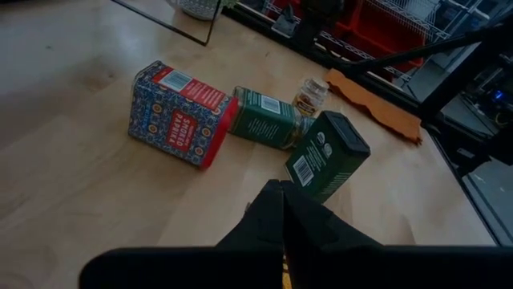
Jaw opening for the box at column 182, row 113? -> 8.1 cm
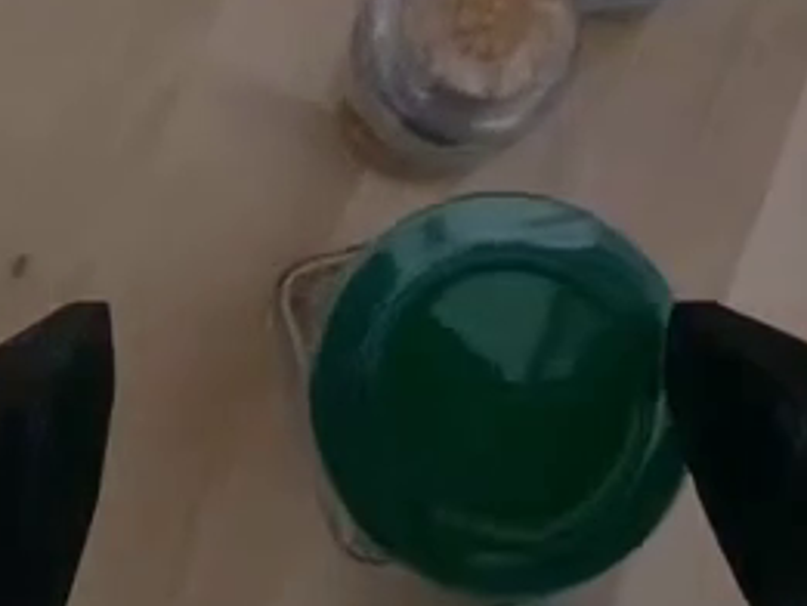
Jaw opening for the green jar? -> 3.7 cm
